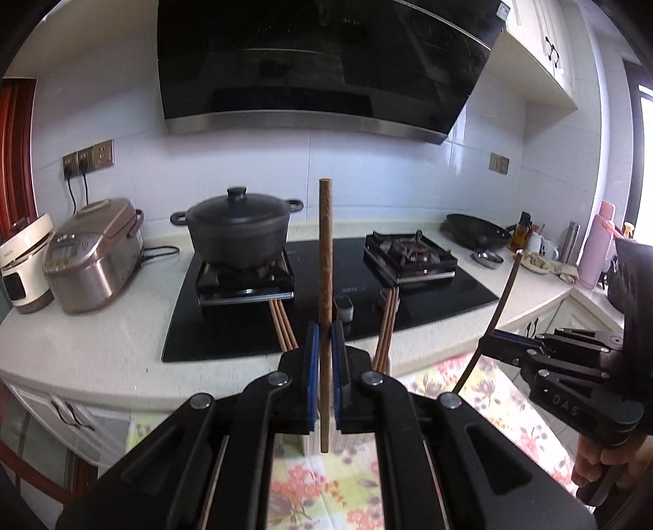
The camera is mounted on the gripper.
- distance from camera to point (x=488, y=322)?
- 0.489 meters
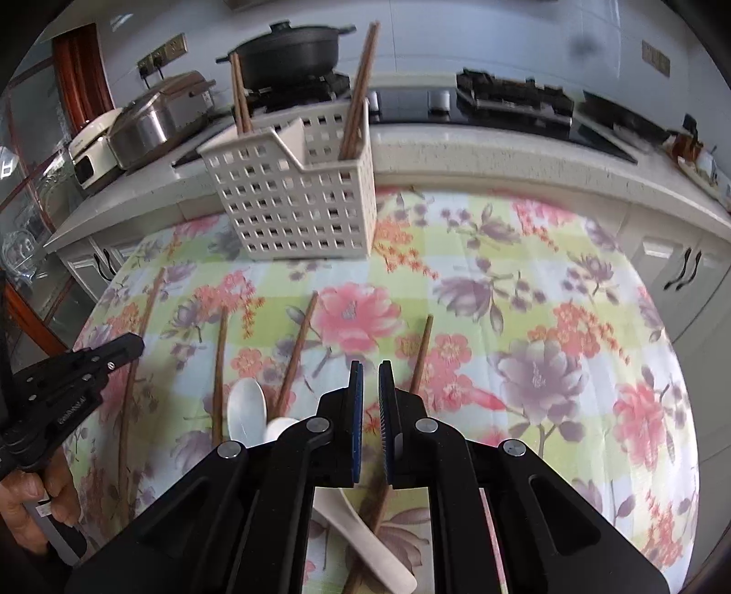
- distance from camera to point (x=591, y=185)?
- 0.251 meters
